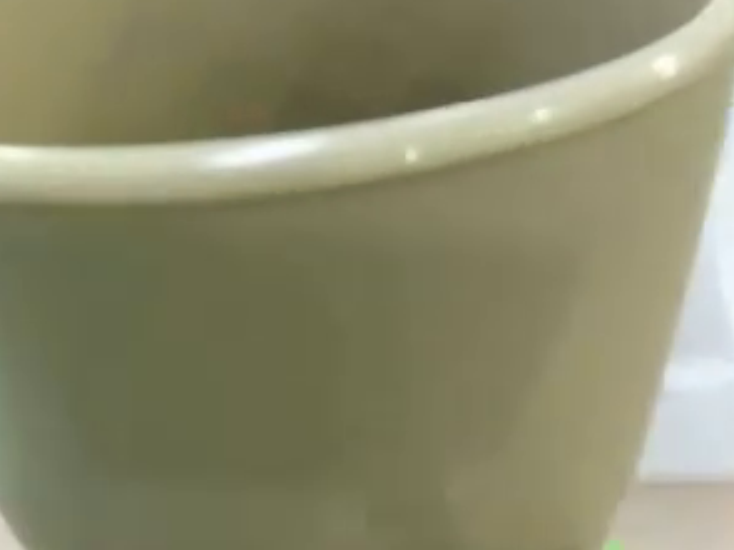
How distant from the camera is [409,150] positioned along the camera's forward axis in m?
0.05

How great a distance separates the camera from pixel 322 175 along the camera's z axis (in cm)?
5.1

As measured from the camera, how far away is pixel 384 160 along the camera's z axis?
2.01 inches

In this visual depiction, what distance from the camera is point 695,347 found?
448 millimetres

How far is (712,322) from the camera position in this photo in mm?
464

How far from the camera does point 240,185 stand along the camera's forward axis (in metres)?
0.05

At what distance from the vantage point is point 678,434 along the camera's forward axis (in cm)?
35.8
